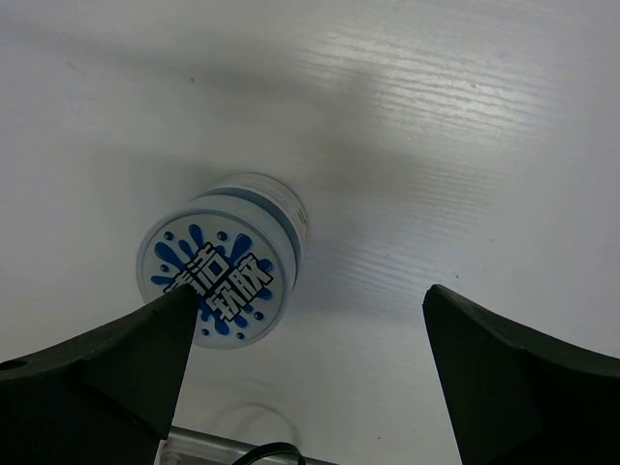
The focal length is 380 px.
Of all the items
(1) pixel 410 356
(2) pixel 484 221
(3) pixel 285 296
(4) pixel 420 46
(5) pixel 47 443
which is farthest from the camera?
(1) pixel 410 356

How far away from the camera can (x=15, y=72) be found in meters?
0.199

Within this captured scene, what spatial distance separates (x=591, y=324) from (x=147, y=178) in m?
0.268

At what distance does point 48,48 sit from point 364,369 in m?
0.252

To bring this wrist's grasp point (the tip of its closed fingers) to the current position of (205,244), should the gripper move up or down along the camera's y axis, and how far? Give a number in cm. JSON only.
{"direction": "up", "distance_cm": 1.9}

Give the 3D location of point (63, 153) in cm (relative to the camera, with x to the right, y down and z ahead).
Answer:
(-14.2, -4.7, 21.2)

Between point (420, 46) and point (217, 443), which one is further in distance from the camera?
point (217, 443)

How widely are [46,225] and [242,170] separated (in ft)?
0.420

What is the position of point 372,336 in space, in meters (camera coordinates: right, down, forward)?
(0.034, 0.061, 0.235)

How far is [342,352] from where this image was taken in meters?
0.241

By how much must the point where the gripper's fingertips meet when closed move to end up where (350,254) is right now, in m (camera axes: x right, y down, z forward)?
(0.022, -0.012, 0.069)

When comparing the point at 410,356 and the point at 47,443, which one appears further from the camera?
the point at 410,356

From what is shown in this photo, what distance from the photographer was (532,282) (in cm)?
21.4

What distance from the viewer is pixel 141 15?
0.604ft

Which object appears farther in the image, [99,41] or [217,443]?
[217,443]

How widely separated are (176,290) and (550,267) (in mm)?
195

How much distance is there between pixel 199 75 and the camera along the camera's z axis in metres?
0.191

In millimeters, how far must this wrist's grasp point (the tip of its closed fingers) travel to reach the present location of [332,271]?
75

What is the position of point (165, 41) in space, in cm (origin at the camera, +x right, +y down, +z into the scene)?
(-7.5, -9.7, 18.7)

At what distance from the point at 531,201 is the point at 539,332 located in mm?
124

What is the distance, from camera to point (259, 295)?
0.152m

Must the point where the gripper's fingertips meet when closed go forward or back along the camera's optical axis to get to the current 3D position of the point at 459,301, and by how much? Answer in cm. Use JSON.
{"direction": "back", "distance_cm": 2.8}

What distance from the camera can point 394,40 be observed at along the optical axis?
0.585 feet

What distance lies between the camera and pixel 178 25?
0.184 meters

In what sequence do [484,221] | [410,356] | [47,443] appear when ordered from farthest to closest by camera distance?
[410,356]
[484,221]
[47,443]

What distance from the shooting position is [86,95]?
200mm

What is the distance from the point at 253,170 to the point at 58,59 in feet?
0.375
